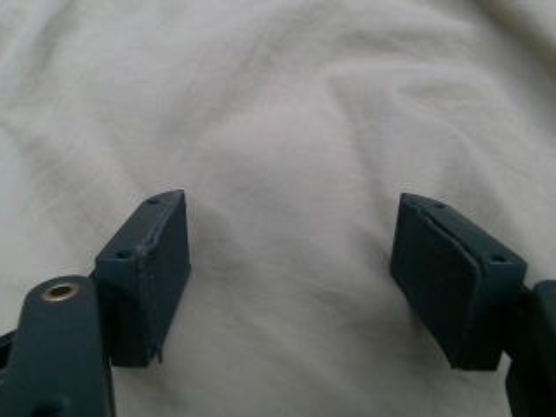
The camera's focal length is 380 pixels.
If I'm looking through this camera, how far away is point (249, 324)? ~13.5 cm.
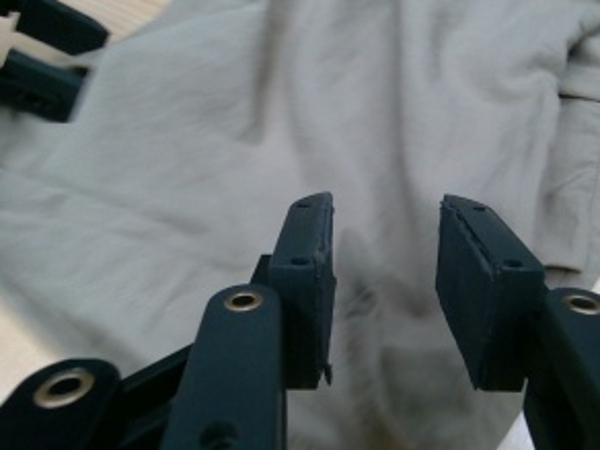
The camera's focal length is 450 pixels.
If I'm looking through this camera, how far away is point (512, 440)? ~10.9 cm.
